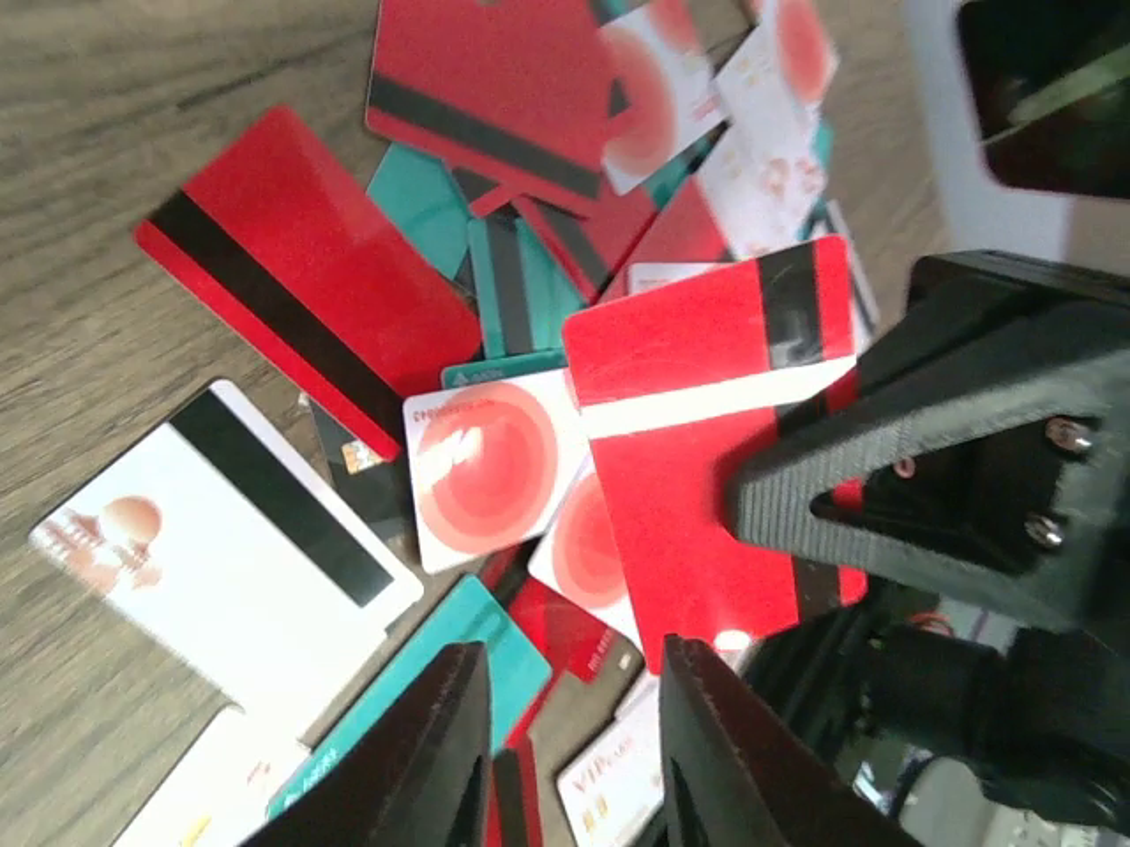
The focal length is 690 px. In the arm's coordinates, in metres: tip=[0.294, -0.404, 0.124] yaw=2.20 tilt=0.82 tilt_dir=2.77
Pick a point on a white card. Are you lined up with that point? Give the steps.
White card: pixel (209, 803)
Going straight down, the gripper lands at: (280, 554)
Error right in the image ≈ -0.018 m
Error up in the image ≈ -0.061 m
Image right, in the arm's axes = (cos(yaw), sin(yaw)) = (cos(2.20), sin(2.20)) = (-0.589, 0.808)
Image up, in the arm's axes = (-sin(yaw), cos(yaw)) = (-0.808, -0.589)
Move = error right × image right + error up × image up = -0.018 × (-0.589, 0.808) + (-0.061) × (-0.808, -0.589) = (0.060, 0.021) m
Target = tip + move = (0.294, -0.404) + (0.060, 0.021) = (0.354, -0.383) m
Distance to move = √(0.060² + 0.021²) = 0.064 m
Lined up (within 0.02 m)? 0.064 ≥ 0.02, so no
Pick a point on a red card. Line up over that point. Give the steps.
Red card: pixel (272, 233)
Going straight down, the gripper lands at: (280, 554)
Error right in the image ≈ -0.001 m
Error up in the image ≈ 0.084 m
Image right, in the arm's axes = (cos(yaw), sin(yaw)) = (cos(2.20), sin(2.20)) = (-0.589, 0.808)
Image up, in the arm's axes = (-sin(yaw), cos(yaw)) = (-0.808, -0.589)
Move = error right × image right + error up × image up = -0.001 × (-0.589, 0.808) + 0.084 × (-0.808, -0.589) = (-0.067, -0.050) m
Target = tip + move = (0.294, -0.404) + (-0.067, -0.050) = (0.227, -0.454) m
Distance to move = √((-0.067)² + (-0.050)²) = 0.084 m
Lined up before moving (within 0.02 m)? 0.084 ≥ 0.02, so no
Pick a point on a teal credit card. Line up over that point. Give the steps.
Teal credit card: pixel (527, 295)
Going straight down, the gripper lands at: (280, 554)
Error right in the image ≈ 0.081 m
Error up in the image ≈ 0.076 m
Image right, in the arm's axes = (cos(yaw), sin(yaw)) = (cos(2.20), sin(2.20)) = (-0.589, 0.808)
Image up, in the arm's axes = (-sin(yaw), cos(yaw)) = (-0.808, -0.589)
Move = error right × image right + error up × image up = 0.081 × (-0.589, 0.808) + 0.076 × (-0.808, -0.589) = (-0.109, 0.021) m
Target = tip + move = (0.294, -0.404) + (-0.109, 0.021) = (0.185, -0.383) m
Distance to move = √((-0.109)² + 0.021²) = 0.111 m
Lined up before moving (within 0.02 m)? 0.111 ≥ 0.02, so no
